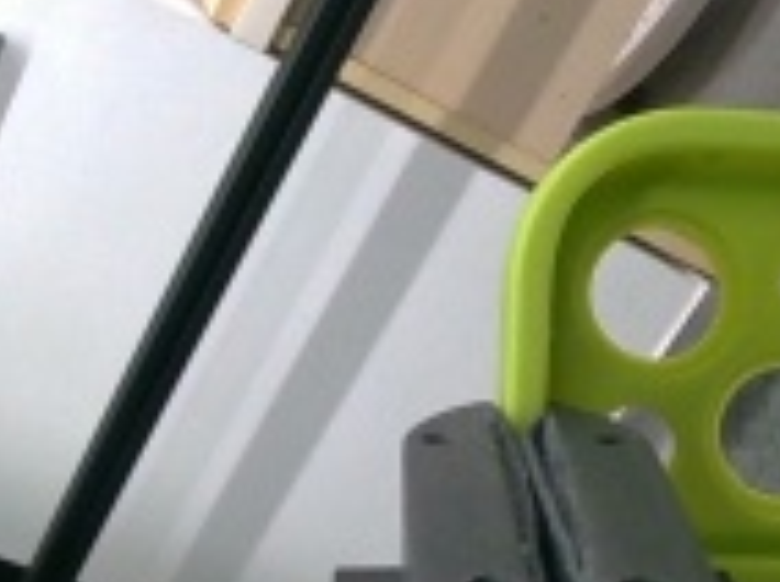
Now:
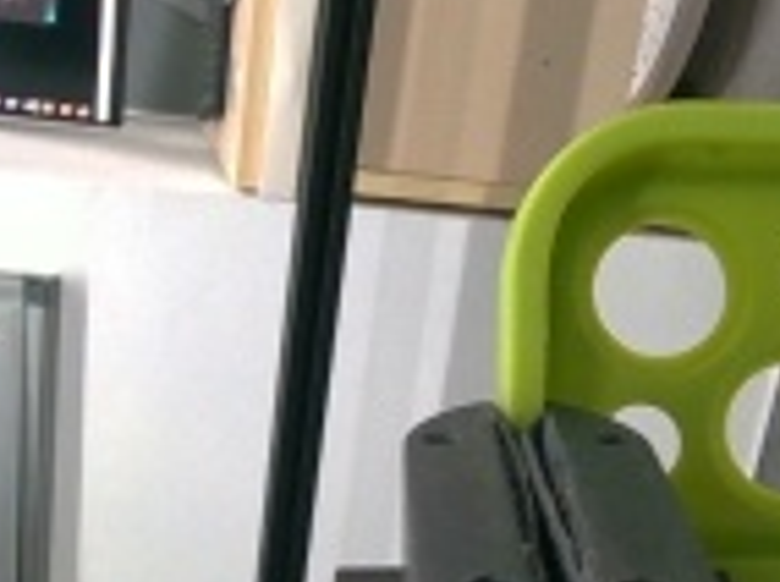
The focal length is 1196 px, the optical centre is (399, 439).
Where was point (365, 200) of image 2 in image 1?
[339, 85]
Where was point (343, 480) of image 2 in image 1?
[210, 340]
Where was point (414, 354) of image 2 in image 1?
[321, 245]
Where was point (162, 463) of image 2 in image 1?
[40, 261]
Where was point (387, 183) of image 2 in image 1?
[358, 74]
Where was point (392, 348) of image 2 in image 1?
[303, 232]
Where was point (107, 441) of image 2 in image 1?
out of view
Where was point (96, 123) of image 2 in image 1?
out of view
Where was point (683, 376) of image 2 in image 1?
on the gripper
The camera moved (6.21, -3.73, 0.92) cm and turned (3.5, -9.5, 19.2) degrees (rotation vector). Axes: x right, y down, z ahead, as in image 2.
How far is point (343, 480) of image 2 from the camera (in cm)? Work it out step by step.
In image 1: (210, 340)
Lens distortion: small
Corrected for the turn = (210, 340) rotated by (-3.5, 9.5, -19.2) degrees = (397, 447)
Parallax in x = 397 - 343 = 54 px
Pixels from centre = 397 - 399 = -2 px
Depth = (focal length * move right - pixels from centre * move ahead) / parallax = (1196 * 6.21 - (-2) * 0.92) / 54 = (7427.16 - (-1.84)) / 54 = 7429 / 54 = 137.6 cm
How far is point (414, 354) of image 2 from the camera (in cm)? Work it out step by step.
In image 1: (321, 245)
Lens distortion: small
Corrected for the turn = (321, 245) rotated by (-3.5, 9.5, -19.2) degrees = (469, 322)
Parallax in x = 469 - 414 = 55 px
Pixels from centre = 469 - 399 = 70 px
Depth = (focal length * move right - pixels from centre * move ahead) / parallax = (1196 * 6.21 - 70 * 0.92) / 55 = (7427.16 - 64.4) / 55 = 7362.76 / 55 = 133.9 cm
